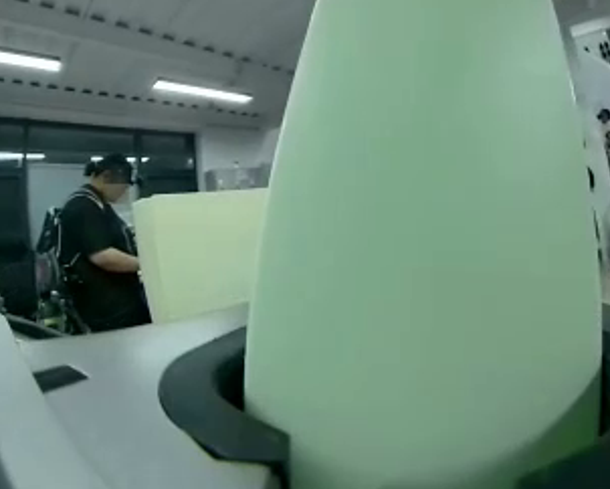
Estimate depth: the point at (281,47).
Depth: 317 centimetres.
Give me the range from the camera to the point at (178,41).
Roughly 289 centimetres from the viewpoint.
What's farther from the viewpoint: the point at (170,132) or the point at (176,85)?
The more distant is the point at (170,132).
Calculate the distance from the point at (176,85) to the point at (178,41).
Roughly 48 centimetres in a straight line.
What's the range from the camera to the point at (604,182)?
Approximately 204 centimetres.
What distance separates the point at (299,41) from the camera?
About 302 centimetres.
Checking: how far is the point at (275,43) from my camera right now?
It's about 307 centimetres away.
